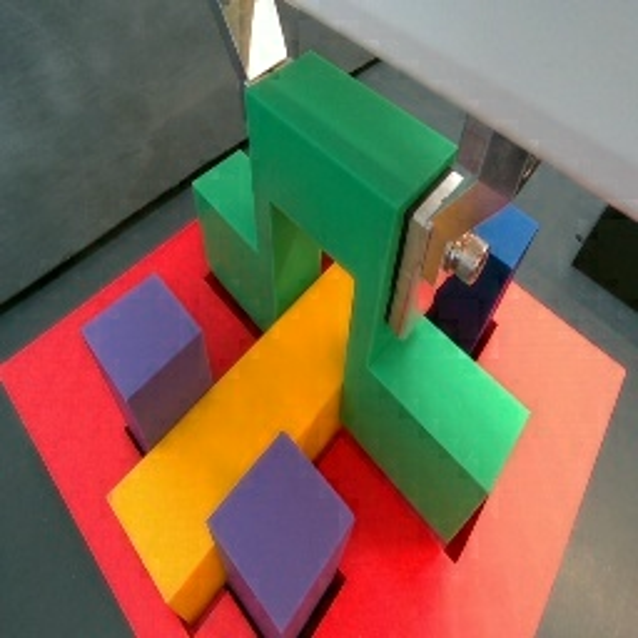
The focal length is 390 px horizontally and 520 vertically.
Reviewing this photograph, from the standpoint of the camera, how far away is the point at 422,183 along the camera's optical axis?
10.5 centimetres

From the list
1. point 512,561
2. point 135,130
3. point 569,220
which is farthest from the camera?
point 569,220

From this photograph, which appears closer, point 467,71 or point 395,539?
point 467,71

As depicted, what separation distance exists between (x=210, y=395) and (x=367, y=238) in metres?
0.079

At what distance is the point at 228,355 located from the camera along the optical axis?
19.6 cm

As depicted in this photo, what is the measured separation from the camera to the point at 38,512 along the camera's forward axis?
205mm

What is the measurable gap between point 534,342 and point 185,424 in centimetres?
18.2

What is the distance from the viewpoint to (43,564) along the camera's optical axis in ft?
0.637

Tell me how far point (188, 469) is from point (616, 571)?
0.228 meters

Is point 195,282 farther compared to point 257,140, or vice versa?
point 195,282

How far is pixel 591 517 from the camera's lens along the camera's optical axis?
222mm

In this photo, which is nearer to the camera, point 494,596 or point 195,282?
point 494,596

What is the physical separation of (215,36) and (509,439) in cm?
34.3

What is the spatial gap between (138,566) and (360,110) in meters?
0.145

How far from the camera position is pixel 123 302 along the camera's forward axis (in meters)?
0.139

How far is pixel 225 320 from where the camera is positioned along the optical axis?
0.676ft

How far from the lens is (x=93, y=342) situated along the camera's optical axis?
130 millimetres

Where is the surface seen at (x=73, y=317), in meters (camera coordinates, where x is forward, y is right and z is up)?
(0.201, -0.123, 0.002)

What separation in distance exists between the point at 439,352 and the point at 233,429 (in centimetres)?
8.1

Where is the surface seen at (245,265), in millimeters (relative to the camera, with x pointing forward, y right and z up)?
(187, -31, 20)

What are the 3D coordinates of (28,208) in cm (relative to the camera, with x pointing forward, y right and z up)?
(26.9, -19.7, 5.9)

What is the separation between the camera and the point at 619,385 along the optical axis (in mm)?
202

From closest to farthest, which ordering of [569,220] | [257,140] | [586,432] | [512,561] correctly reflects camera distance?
[257,140], [512,561], [586,432], [569,220]
